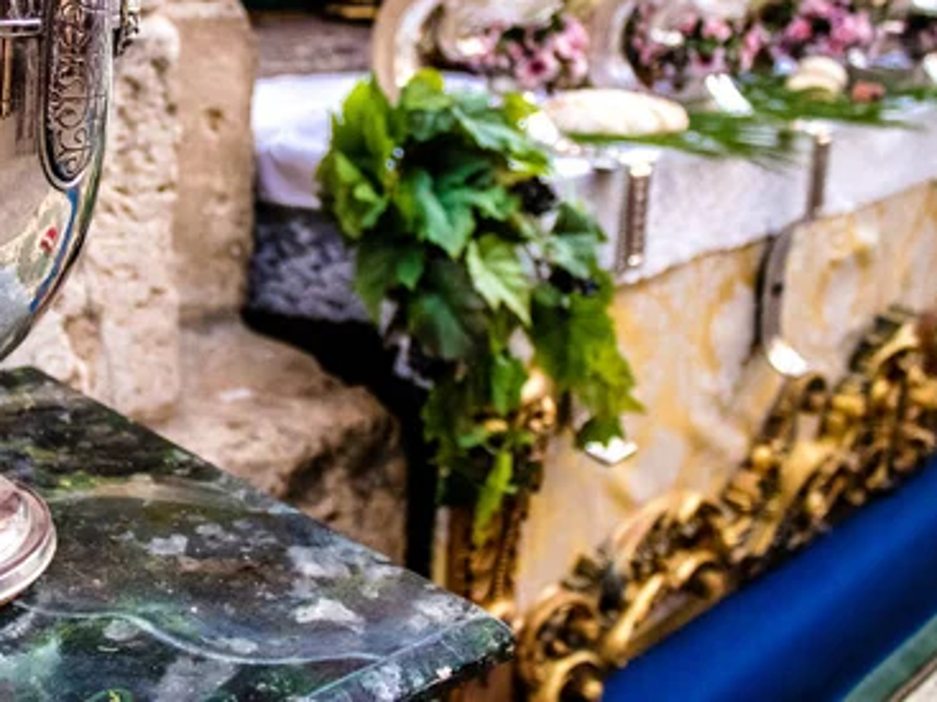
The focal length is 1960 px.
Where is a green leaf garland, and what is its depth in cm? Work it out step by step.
Location: (476, 271)
Edge pixels: (404, 93), (517, 486)
Size in pixels = sqrt((517 - 404)**2 + (486 - 93)**2) = 409 px
Actual size ~ 38.1 cm
Depth = focal length * actual size / size in pixels = 1960 * 38.1 / 409 = 182.6 cm
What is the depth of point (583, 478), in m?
2.025
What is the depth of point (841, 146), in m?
2.270
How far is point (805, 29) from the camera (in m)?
2.622
